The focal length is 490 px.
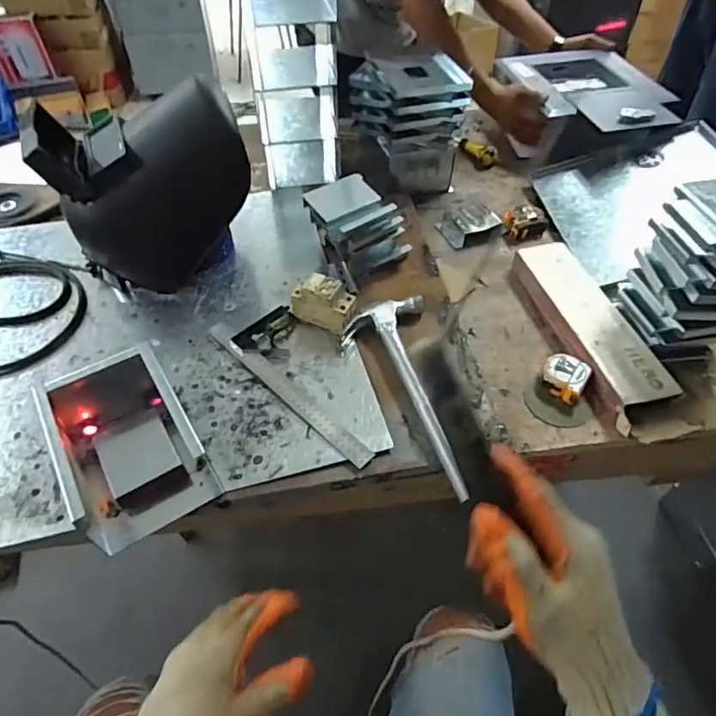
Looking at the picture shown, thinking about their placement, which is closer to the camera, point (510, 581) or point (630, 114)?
point (510, 581)

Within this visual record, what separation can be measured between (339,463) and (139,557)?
3.660 feet

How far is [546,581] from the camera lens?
30.7cm

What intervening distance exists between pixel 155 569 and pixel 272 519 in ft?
3.349

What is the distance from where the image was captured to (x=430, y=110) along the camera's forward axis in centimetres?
82.0

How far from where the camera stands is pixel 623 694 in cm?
30.4

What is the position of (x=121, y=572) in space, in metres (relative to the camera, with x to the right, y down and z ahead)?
(-0.651, 0.590, 1.340)

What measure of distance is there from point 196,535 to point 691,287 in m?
1.146

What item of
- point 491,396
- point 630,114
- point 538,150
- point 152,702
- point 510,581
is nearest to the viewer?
point 510,581

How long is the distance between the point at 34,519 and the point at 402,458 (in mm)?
407

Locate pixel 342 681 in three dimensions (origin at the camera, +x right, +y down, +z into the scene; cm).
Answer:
(-3.3, 68.8, 103.1)

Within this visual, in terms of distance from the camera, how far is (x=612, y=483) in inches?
49.85

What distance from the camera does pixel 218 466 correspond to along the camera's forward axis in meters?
0.561

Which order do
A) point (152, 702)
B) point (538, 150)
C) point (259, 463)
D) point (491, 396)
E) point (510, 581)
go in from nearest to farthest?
1. point (510, 581)
2. point (152, 702)
3. point (259, 463)
4. point (491, 396)
5. point (538, 150)

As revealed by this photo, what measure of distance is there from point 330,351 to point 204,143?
312 mm

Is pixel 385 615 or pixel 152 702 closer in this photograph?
pixel 152 702

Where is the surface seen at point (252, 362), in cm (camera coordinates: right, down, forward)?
(-14.2, 0.6, 66.0)

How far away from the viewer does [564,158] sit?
97.3 centimetres

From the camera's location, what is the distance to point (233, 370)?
0.652m

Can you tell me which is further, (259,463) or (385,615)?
(385,615)

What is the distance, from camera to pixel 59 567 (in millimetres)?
1213

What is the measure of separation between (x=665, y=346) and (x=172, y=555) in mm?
1392

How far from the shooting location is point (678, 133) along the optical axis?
91.6 centimetres
